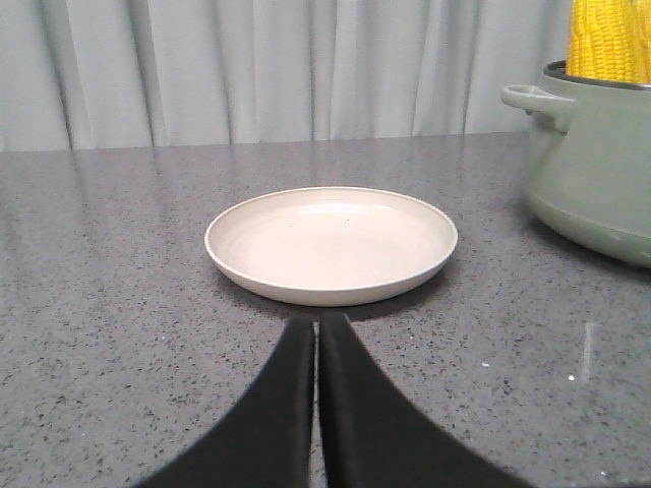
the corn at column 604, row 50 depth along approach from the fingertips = 313 mm.
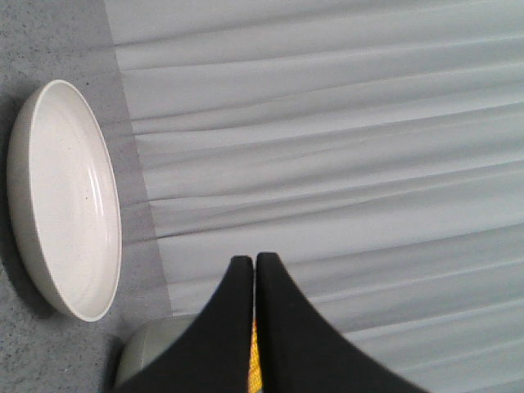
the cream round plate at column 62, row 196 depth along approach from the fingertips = 228 mm.
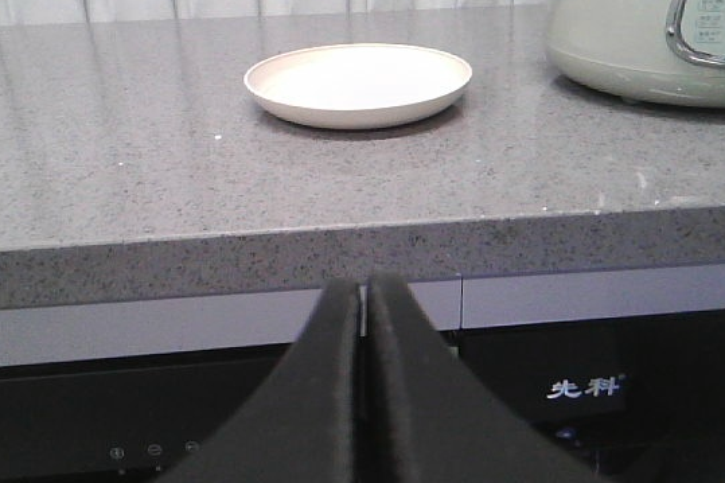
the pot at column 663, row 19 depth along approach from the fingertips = 387 mm.
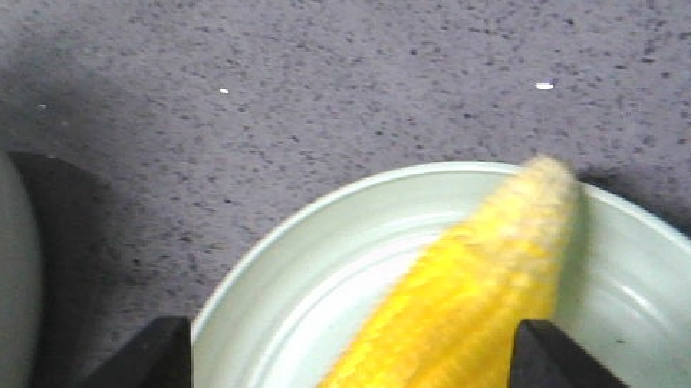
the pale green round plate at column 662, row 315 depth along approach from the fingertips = 66 mm.
